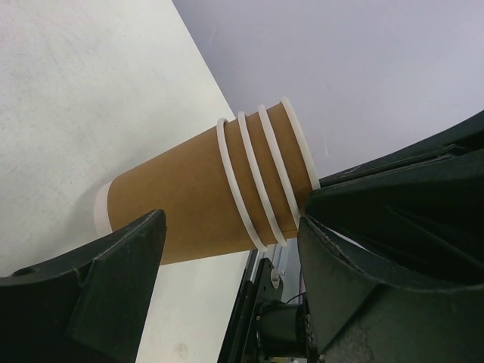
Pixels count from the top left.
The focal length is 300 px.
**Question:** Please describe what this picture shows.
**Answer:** A black gripper is positioned around a brown, tapered object with several white rims, resembling nested paper cups, beside a pale surface with a blurred greyish-purple background below.

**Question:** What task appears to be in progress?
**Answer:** The gripper appears to be grasping or placing what looks like a stack of cups.

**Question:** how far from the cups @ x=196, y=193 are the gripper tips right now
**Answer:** ~24 millimetres

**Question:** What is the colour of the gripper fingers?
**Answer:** Black

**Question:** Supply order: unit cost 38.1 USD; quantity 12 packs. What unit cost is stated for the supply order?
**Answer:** 38.1 USD

